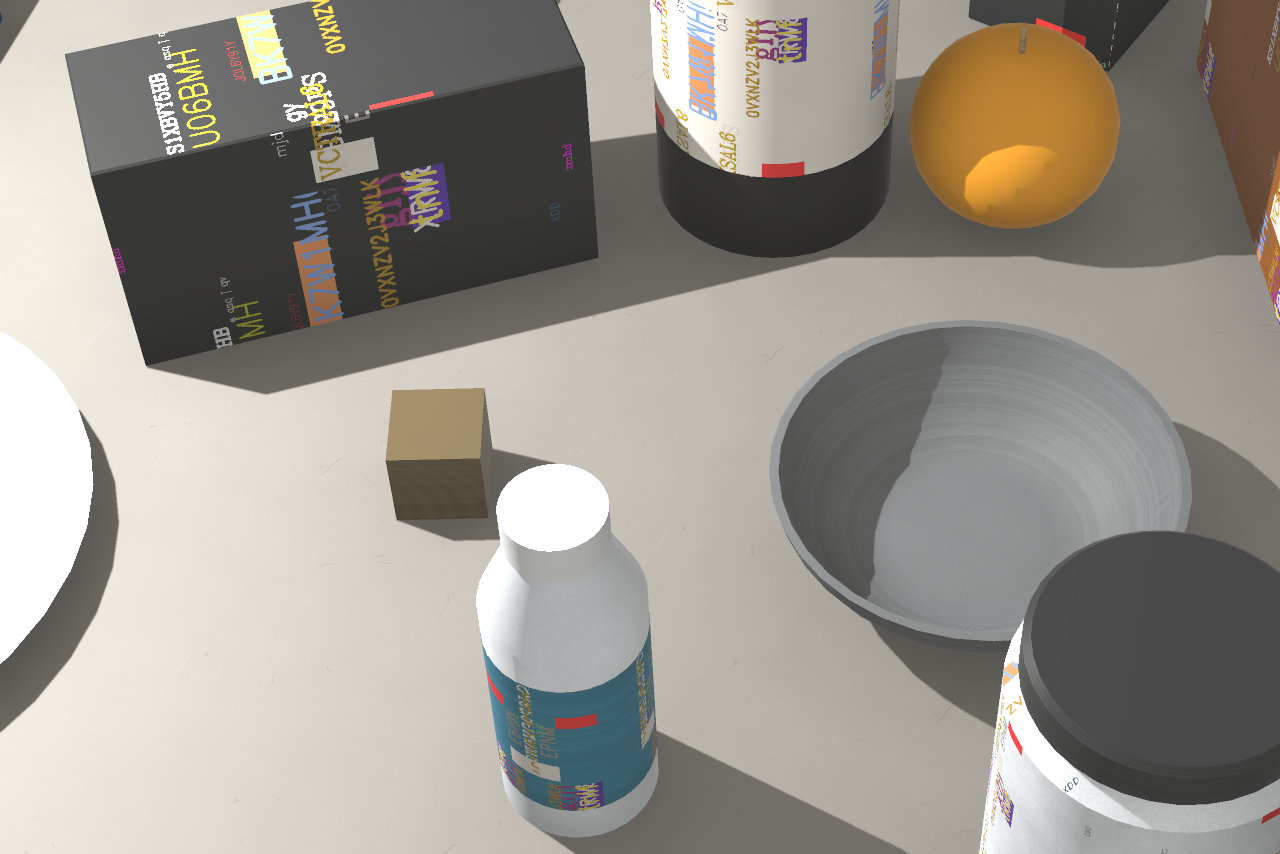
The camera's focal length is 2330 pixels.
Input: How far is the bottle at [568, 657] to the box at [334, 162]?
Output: In the real scene, the bottle at [568, 657] and the box at [334, 162] are separated by 23.6 centimetres, point to point.
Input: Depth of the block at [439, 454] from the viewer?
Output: The camera's distance to the block at [439, 454] comes out to 76.2 centimetres.
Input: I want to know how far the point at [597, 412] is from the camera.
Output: Looking through the camera, the point at [597, 412] is about 81.3 centimetres away.
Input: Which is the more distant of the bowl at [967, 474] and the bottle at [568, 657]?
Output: Checking the bowl at [967, 474] against the bottle at [568, 657], the farther from the camera turns out to be the bowl.
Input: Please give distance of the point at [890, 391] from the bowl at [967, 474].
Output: Between the point at [890, 391] and the bowl at [967, 474], the distance is 3.8 centimetres.
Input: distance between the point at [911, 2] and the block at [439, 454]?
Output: In the real scene, the point at [911, 2] and the block at [439, 454] are separated by 31.8 centimetres, point to point.
